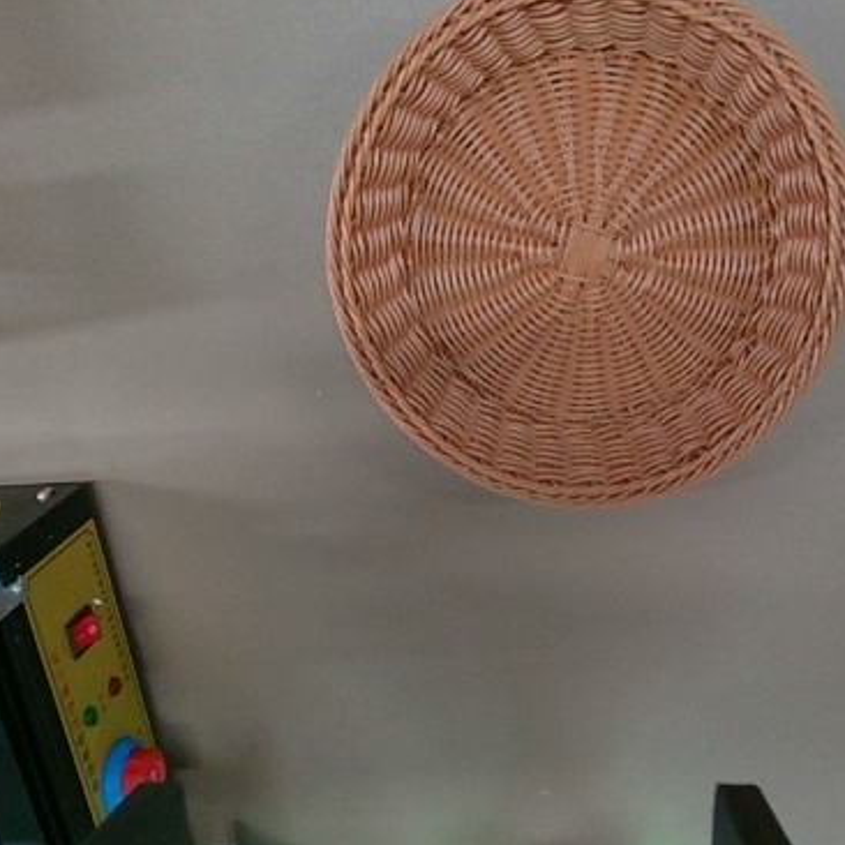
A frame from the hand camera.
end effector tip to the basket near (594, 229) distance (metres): 0.433
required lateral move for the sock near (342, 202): not in the image
